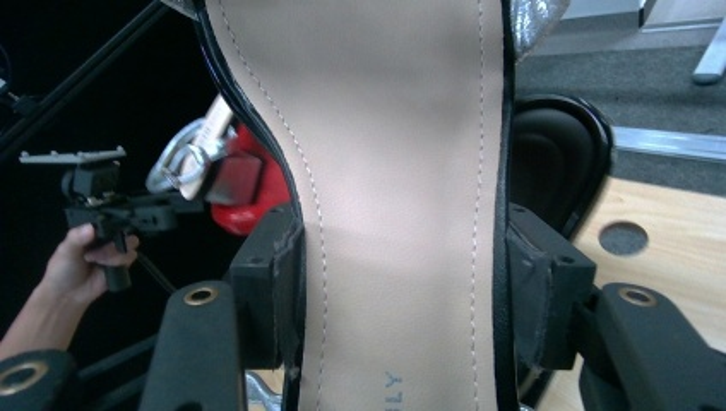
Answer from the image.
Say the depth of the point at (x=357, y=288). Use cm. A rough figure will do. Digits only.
9
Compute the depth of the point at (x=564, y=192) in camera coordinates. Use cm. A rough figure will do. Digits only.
32
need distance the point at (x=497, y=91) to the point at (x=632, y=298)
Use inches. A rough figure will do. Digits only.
2
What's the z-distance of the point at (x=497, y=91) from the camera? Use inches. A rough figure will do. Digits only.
4
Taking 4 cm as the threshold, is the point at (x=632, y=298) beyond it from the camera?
Yes
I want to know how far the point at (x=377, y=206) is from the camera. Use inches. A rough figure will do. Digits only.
4
